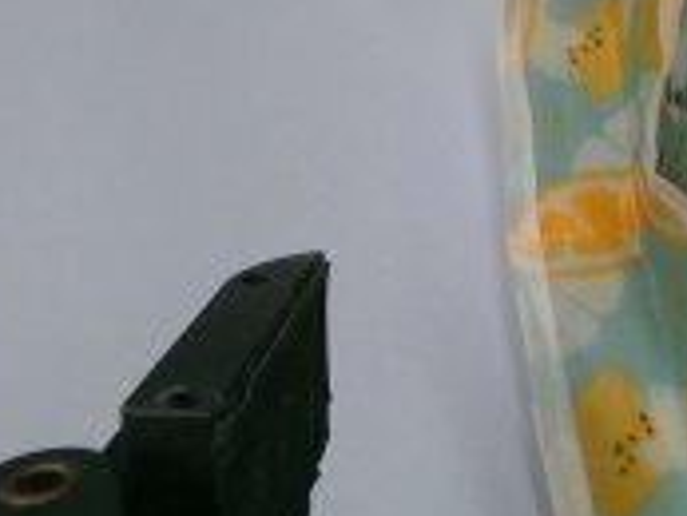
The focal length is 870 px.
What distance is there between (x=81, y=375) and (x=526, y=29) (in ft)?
0.432

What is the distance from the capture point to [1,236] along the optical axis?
0.794 ft

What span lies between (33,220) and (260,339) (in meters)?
0.176

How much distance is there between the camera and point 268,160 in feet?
0.744

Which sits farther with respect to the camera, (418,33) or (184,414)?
(418,33)

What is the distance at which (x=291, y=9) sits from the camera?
10.01 inches

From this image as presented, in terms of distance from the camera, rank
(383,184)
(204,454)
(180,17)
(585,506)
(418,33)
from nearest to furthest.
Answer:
(204,454), (585,506), (383,184), (418,33), (180,17)

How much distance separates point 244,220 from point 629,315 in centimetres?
9.8

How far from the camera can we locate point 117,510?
0.217 feet

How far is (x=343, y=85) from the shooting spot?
0.232 metres

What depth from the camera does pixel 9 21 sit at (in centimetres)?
29.0

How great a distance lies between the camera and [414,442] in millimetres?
175

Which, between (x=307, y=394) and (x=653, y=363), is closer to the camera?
(x=307, y=394)

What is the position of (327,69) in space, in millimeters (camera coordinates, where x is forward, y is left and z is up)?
(237, 3, 51)

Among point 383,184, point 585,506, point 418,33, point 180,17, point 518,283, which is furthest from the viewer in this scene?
point 180,17

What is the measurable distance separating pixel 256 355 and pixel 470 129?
0.143 meters

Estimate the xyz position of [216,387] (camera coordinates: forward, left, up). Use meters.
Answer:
(0.073, 0.010, -0.011)

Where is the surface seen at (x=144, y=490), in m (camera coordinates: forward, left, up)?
(0.071, 0.015, -0.018)

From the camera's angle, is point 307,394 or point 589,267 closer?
point 307,394

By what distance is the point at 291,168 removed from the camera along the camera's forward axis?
0.223 metres

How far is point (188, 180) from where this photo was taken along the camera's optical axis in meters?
0.232

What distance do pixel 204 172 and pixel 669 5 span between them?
0.402ft

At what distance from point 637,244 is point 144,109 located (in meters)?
0.143
